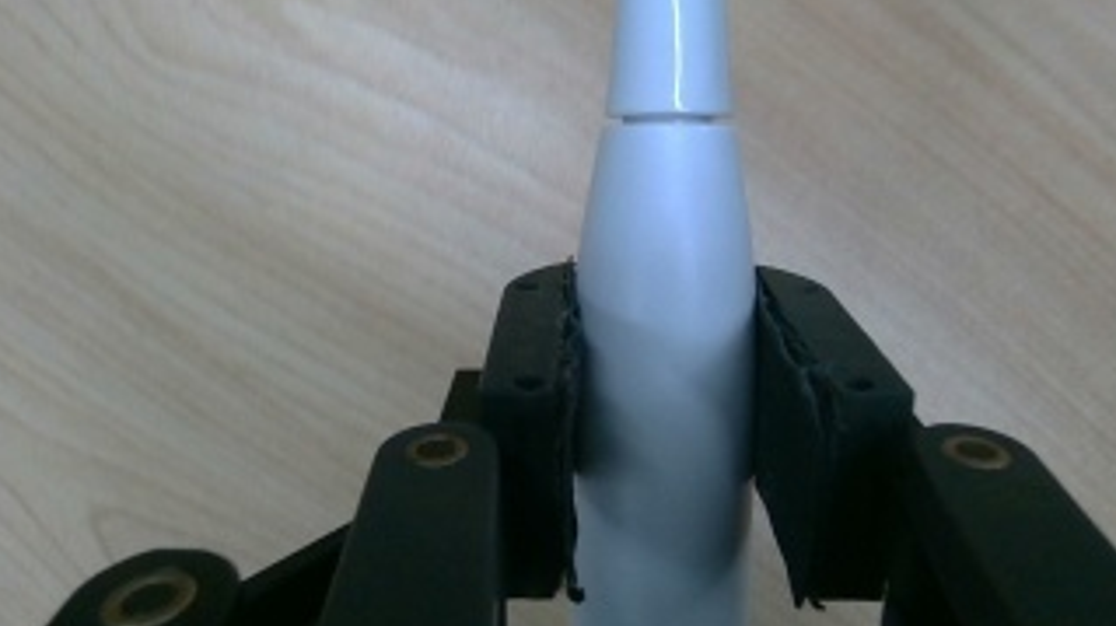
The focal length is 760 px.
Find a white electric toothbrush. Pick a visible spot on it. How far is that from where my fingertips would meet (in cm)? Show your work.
Where the fingertips would meet: at (653, 323), depth: about 11.2 cm
White electric toothbrush: at (662, 243), depth: about 8.7 cm
Ahead = object depth - fingertip depth = 8.7 - 11.2 = -2.5 cm
Right of the fingertips: about -0.1 cm
Down from the fingertips: about -1.1 cm
Distance = sqrt(ahead^2 + right^2 + down^2) = sqrt((-2.5)^2 + (-0.1)^2 + (-1.1)^2) = 2.7 cm
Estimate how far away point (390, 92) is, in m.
0.179
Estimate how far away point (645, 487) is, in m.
0.090
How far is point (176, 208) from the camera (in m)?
0.176
